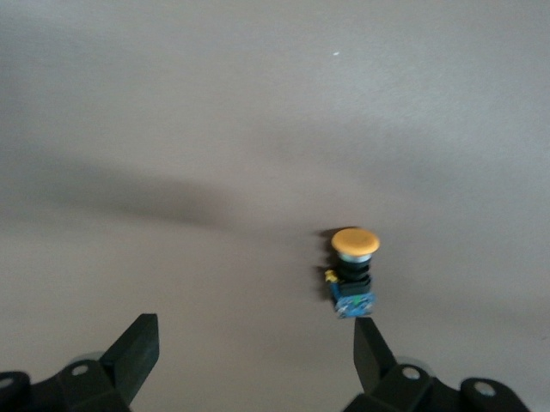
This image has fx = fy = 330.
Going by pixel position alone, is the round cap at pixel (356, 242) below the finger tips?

no

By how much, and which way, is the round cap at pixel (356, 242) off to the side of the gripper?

right 8cm

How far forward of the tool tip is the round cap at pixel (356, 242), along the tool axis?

12cm

